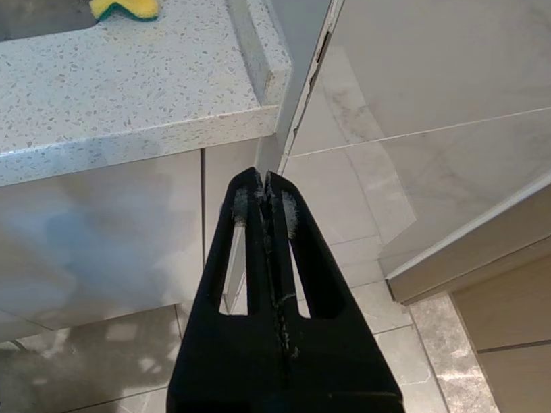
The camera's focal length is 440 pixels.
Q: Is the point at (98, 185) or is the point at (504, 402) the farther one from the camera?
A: Looks like the point at (504, 402).
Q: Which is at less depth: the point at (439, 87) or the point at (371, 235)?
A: The point at (439, 87).
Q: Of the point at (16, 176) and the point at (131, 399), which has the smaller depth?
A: That would be the point at (16, 176).
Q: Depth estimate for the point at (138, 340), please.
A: Approximately 40.4 in.
